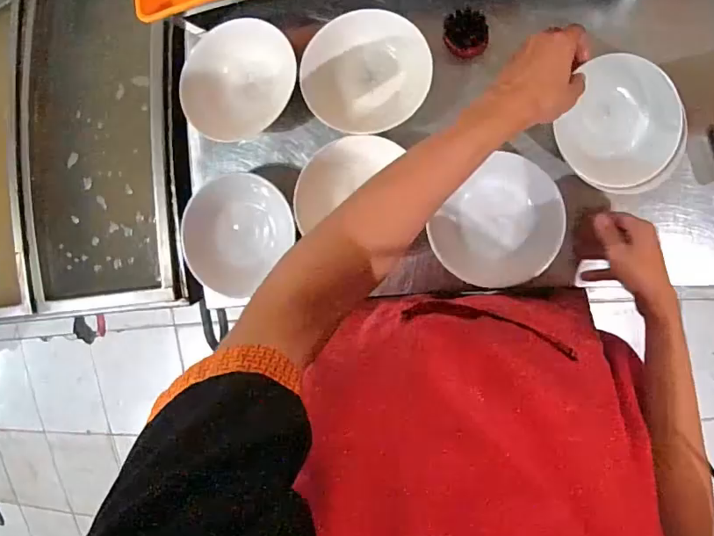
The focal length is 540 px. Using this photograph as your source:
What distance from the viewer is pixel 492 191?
63.9 centimetres

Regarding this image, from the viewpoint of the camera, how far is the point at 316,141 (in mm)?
713

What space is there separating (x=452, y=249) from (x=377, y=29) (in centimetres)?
28.7

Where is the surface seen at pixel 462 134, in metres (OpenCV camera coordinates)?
(0.085, -0.114, 0.444)

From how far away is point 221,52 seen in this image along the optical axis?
0.671 metres

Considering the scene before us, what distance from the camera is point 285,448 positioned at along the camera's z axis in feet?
0.905

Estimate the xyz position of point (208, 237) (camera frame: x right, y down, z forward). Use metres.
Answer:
(-0.196, -0.044, 0.698)

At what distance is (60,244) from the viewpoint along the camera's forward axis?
0.803 metres

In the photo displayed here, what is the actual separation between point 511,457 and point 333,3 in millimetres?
606

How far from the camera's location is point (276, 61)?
0.699 m

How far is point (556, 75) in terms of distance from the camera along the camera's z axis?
1.529 ft

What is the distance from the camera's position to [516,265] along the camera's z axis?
0.619 metres

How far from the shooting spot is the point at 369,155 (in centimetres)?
64.7

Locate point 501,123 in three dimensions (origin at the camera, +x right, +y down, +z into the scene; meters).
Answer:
(0.121, -0.129, 0.450)
